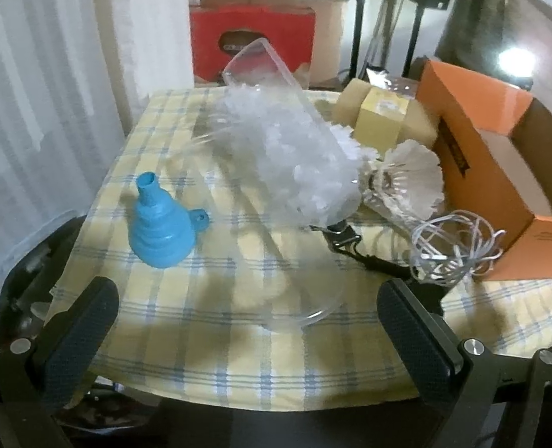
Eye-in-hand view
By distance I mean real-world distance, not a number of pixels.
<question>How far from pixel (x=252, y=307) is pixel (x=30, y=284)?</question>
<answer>43cm</answer>
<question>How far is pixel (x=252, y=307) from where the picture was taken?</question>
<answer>22cm</answer>
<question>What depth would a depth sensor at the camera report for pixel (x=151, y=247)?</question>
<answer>23cm</answer>
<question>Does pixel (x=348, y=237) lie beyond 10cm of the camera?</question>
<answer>Yes</answer>
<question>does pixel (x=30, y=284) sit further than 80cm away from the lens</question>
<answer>No</answer>
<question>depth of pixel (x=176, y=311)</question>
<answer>22cm</answer>
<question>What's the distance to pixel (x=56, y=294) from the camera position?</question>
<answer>21cm</answer>
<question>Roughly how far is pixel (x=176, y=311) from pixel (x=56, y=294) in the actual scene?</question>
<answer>11cm</answer>
